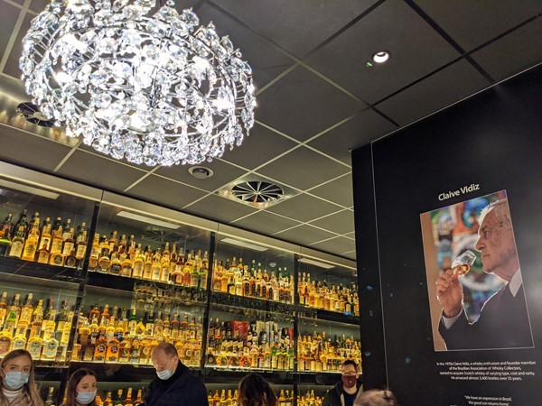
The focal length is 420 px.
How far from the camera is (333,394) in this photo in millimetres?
3477

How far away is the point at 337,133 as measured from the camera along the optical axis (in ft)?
9.75

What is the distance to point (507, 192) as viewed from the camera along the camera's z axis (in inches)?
85.5

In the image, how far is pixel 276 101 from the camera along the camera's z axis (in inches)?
104

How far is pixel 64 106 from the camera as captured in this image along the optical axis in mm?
1679

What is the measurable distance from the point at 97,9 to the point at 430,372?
7.54 ft

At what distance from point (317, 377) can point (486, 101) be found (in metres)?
3.80

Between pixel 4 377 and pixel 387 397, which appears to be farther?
pixel 4 377

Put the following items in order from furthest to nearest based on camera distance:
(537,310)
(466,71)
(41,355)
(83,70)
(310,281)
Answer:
1. (310,281)
2. (41,355)
3. (466,71)
4. (537,310)
5. (83,70)

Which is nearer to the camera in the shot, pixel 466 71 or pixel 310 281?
pixel 466 71

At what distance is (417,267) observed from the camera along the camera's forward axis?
2.46 meters

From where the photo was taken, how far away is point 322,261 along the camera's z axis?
18.4 feet

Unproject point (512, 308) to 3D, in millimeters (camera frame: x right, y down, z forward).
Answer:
(1150, 501, 1993)

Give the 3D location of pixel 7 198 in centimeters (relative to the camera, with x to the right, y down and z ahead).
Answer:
(-230, -4, 366)

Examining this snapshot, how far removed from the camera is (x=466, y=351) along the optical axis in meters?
2.11

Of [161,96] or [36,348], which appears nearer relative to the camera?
[161,96]

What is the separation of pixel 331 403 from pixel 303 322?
5.60 ft

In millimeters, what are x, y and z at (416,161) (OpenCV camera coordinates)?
(933, -263, 2680)

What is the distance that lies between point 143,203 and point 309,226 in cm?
181

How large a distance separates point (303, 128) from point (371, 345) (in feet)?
4.88

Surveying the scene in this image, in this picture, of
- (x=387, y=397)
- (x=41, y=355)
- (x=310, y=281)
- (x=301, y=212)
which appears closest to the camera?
(x=387, y=397)

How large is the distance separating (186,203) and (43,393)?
202cm

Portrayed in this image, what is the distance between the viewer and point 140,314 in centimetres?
417
